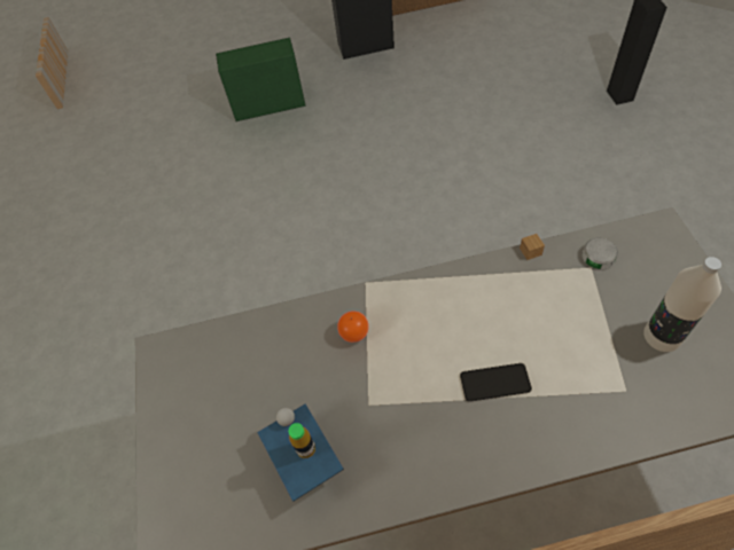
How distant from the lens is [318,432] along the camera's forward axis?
131.6 cm

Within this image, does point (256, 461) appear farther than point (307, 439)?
Yes

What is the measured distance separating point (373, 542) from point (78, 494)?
42.67 inches

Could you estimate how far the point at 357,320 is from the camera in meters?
1.47

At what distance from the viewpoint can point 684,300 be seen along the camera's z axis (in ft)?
4.13

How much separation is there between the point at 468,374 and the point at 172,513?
0.74 metres

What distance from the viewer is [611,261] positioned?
1.54 metres

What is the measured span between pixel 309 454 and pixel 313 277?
4.501ft

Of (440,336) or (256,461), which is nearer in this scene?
(256,461)

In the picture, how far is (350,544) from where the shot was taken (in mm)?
1973

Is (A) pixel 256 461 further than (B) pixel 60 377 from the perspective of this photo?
No

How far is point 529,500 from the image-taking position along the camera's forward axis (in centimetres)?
200.2

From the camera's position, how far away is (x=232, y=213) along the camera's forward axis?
111.60 inches

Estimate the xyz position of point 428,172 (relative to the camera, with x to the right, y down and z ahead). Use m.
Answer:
(0.297, -0.498, 2.873)

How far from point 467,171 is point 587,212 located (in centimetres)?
58.7

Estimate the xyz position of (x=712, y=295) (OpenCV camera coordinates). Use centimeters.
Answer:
(71.6, 4.2, 122.8)

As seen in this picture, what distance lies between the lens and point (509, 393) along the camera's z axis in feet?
4.57

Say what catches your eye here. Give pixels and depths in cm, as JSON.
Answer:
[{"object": "phone", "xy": [496, 382], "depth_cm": 141.2}, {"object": "can", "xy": [600, 253], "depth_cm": 155.6}, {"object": "block", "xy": [531, 246], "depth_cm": 157.6}, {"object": "bottle", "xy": [684, 305], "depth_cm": 126.6}]
